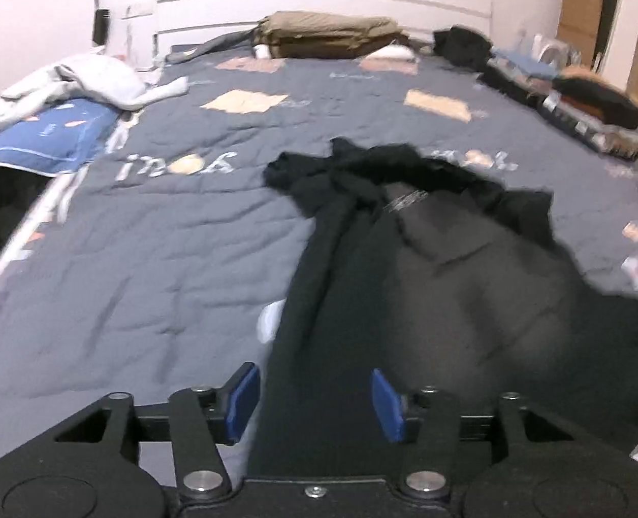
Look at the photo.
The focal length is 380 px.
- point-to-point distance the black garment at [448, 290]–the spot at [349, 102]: 70.3 centimetres.
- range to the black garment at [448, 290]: 37.1 centimetres.
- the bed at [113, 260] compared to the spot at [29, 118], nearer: The bed at [113, 260].
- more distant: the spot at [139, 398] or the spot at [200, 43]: The spot at [200, 43].
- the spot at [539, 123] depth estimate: 98.7 centimetres.
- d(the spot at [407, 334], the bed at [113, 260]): 33.6 centimetres.
